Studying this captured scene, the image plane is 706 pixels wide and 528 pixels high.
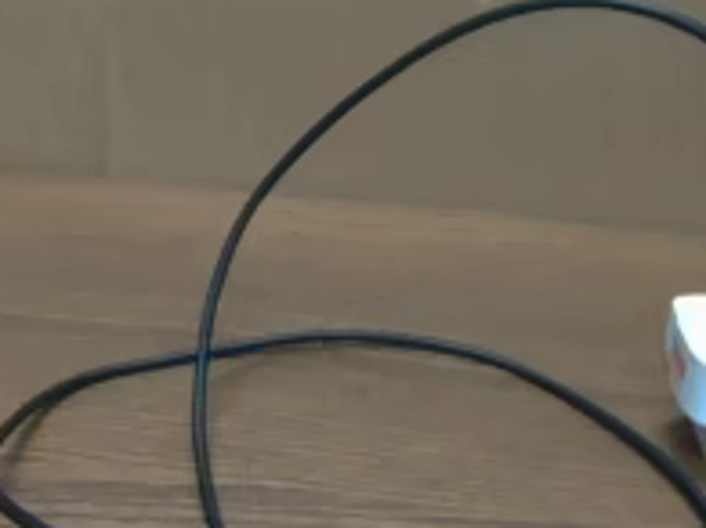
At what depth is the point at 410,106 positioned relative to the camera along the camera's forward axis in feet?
2.017

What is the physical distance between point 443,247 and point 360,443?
17.7 cm

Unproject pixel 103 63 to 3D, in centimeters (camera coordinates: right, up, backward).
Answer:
(-13.3, 10.7, -61.5)

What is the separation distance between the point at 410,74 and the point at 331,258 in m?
0.110

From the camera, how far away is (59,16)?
607 millimetres

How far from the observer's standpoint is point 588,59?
0.598 metres

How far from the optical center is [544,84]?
605 millimetres

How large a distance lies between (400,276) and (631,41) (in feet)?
0.552

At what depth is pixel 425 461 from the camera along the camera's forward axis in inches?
16.78

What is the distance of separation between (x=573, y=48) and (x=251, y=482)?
30.1 centimetres

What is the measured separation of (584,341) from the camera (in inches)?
20.12

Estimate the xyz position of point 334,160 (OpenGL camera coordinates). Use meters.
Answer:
(-0.011, 0.055, -0.629)

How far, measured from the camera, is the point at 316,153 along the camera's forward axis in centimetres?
62.7

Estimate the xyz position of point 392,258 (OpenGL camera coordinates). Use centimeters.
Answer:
(1.8, 0.3, -57.1)

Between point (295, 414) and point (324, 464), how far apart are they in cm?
3.3

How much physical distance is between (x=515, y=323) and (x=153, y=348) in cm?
15.9

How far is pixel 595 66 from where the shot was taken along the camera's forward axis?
0.599 metres

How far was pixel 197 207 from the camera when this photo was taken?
609mm
